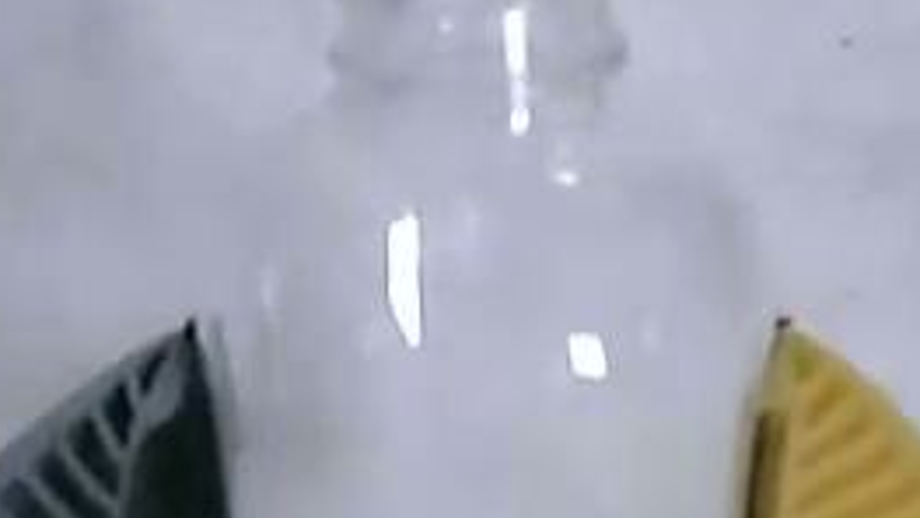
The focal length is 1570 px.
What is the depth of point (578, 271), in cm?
11.9
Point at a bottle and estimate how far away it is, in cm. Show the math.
Position in the image: (494, 337)
Opposite edges: (225, 420), (739, 420)
Apparent span = 739 - 225 = 514 px
Real span ≈ 4.0 cm
Distance from the camera = focal length × real span / apparent span = 1570 × 4.0 / 514 = 12.2 cm
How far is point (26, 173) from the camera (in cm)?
18.4
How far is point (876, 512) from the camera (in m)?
0.109
